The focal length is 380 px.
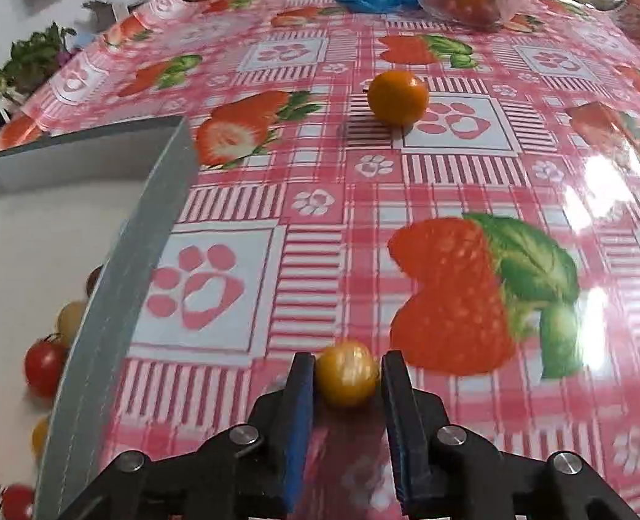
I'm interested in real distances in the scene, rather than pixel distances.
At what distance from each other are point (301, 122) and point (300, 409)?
7.27 inches

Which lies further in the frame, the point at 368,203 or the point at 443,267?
the point at 368,203

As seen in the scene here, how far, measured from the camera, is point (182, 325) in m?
0.149

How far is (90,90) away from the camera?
1.084 ft

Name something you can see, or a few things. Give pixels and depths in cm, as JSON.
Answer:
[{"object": "white tray", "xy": [119, 300], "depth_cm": 13.5}, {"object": "small orange fruit", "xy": [346, 372], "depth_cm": 10.9}, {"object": "larger orange", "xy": [397, 98], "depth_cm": 19.4}]

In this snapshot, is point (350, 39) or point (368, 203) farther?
point (350, 39)

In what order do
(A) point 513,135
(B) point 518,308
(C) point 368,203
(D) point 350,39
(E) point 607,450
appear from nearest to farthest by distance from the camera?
(E) point 607,450 < (B) point 518,308 < (C) point 368,203 < (A) point 513,135 < (D) point 350,39

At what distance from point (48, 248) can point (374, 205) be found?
0.191 metres

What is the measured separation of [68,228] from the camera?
194mm

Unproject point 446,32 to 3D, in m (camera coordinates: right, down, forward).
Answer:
(0.122, -0.229, 0.315)

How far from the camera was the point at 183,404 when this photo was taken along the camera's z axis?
0.128 m

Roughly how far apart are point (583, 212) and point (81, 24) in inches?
83.53

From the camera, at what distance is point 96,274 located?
14.5 cm

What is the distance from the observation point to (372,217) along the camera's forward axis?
172 millimetres

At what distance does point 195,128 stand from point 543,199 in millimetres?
222

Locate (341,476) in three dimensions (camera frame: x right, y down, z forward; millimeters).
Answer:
(6, 70, 108)

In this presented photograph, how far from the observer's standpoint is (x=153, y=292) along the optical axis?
0.161 metres

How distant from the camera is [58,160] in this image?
21.3 centimetres
